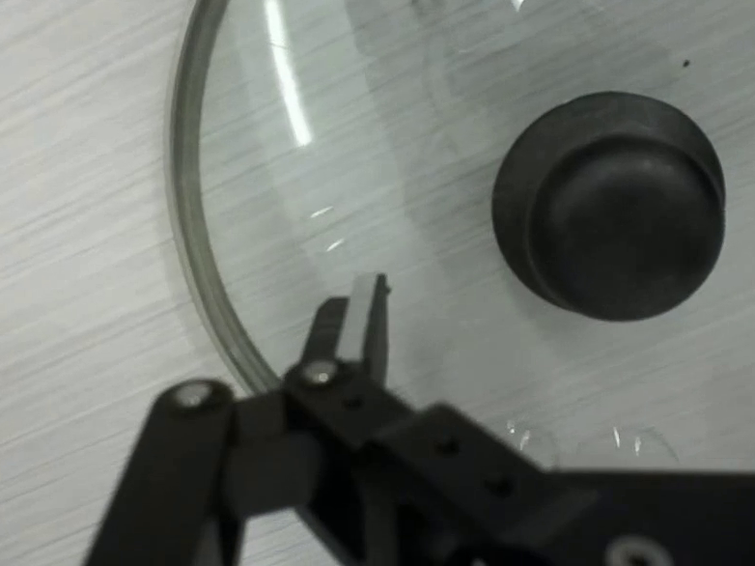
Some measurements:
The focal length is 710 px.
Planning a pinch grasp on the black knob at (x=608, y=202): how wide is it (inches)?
roughly 2.1 inches
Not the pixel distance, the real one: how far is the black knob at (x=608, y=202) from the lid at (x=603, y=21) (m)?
They're about 0.075 meters apart.
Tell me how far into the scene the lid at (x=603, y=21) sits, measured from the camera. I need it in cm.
About 20.7 centimeters.
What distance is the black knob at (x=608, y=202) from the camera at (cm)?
It's 15.6 centimeters away.
